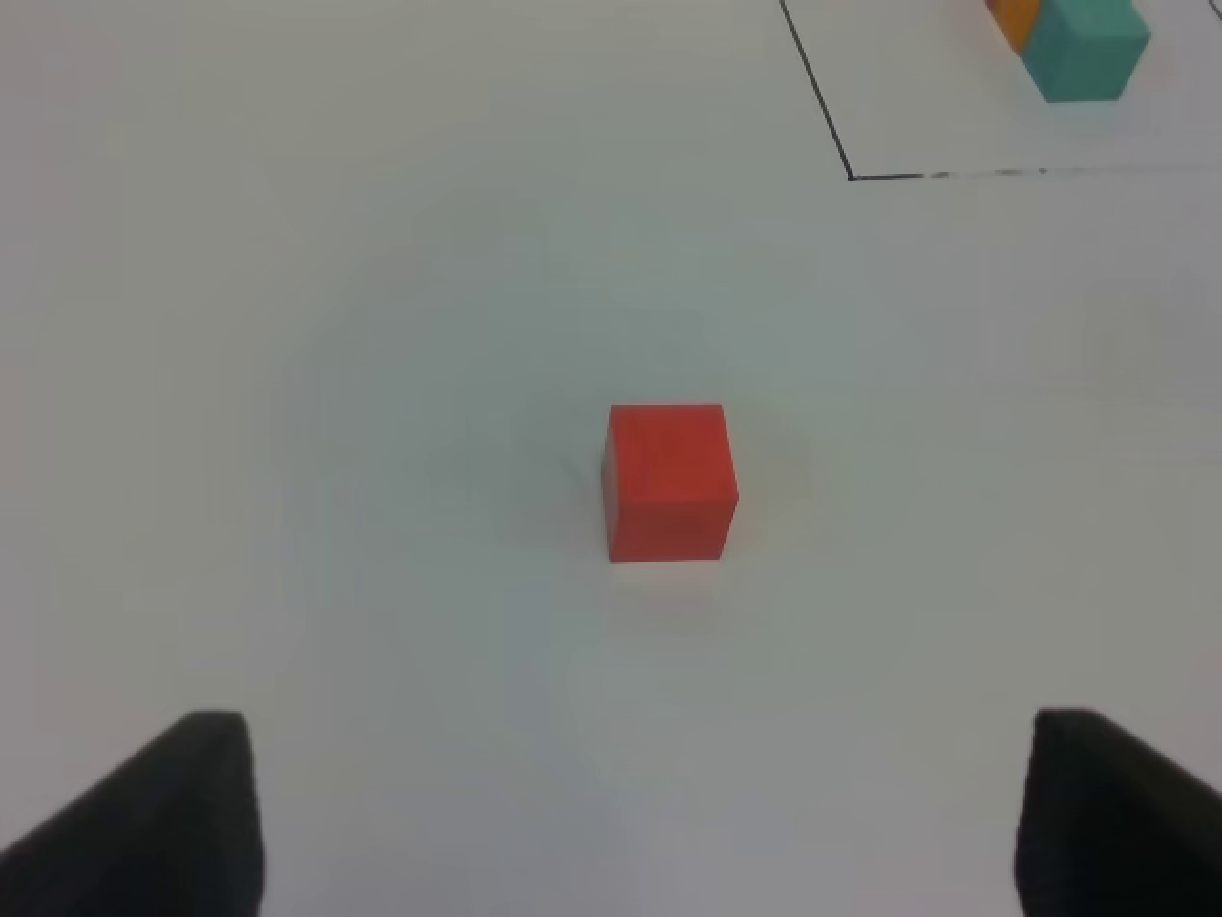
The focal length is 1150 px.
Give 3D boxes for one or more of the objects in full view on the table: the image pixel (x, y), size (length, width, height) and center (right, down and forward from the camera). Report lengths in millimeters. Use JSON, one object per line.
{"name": "red cube", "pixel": [671, 491], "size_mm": [41, 38, 39], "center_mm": [17, 11, 392]}

